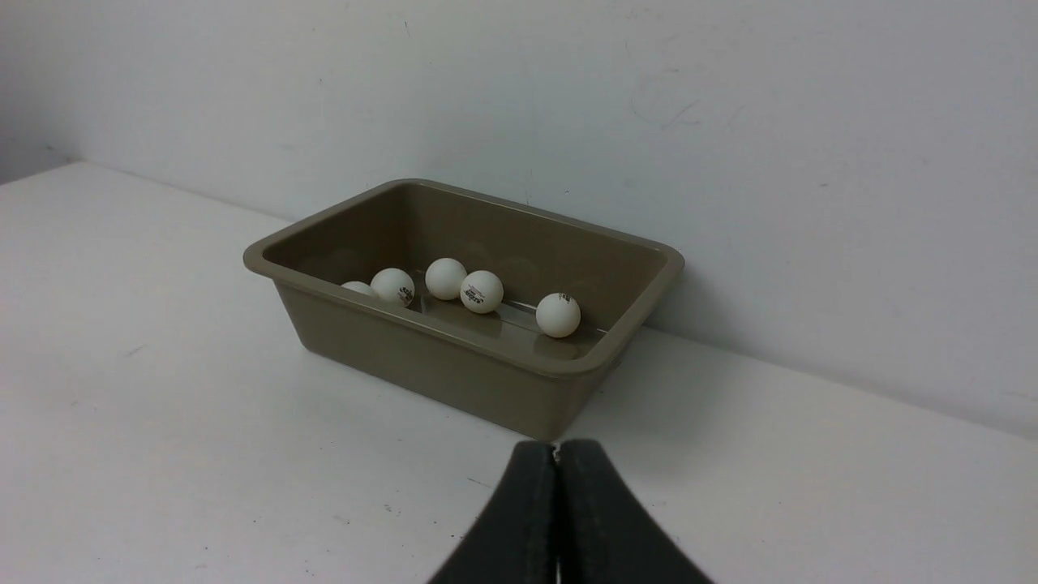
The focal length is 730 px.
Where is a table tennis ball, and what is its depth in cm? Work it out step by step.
Position in the image: (556, 309)
Endpoints: (542, 299), (573, 331)
Apparent size = √((573 − 542)² + (331 − 299)²) = 45 px
True size ≈ 4.0 cm
Distance from the camera = focal length × true size ÷ apparent size = 730 × 4.0 ÷ 45 = 64.9 cm
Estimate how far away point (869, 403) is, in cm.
61.4
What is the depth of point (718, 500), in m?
0.504
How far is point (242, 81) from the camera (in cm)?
79.3
